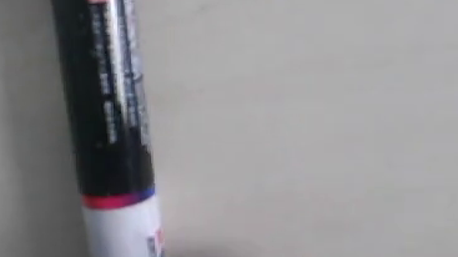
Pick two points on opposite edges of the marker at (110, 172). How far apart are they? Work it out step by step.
Actual size: about 1.4 cm
Endpoints: (77, 177), (153, 168)
Apparent size = sqrt((153 - 77)^2 + (177 - 168)^2) = 77 px
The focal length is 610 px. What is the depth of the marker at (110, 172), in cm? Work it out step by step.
Depth = focal length * actual size / apparent size = 610 * 1.4 / 77 = 11.1 cm
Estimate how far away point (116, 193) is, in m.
0.111
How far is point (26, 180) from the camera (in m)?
0.129
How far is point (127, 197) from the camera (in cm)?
11.2
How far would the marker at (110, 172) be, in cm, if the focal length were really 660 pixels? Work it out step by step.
Depth = focal length * actual size / apparent size = 660 * 1.4 / 77 = 12.0 cm
